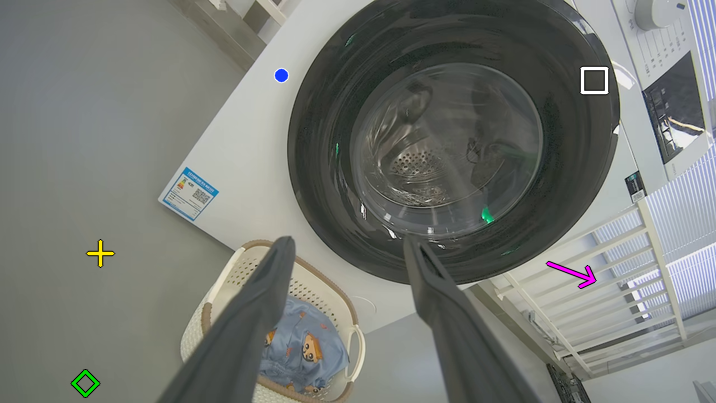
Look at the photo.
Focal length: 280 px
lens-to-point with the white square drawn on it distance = 33.0 centimeters
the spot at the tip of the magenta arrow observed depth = 178.4 centimeters
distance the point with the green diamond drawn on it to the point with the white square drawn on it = 73.9 centimeters
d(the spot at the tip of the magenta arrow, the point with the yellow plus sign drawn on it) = 243.5 centimeters
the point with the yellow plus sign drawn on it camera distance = 41.5 centimeters
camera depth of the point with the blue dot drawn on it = 37.4 centimeters
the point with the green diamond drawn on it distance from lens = 32.5 centimeters
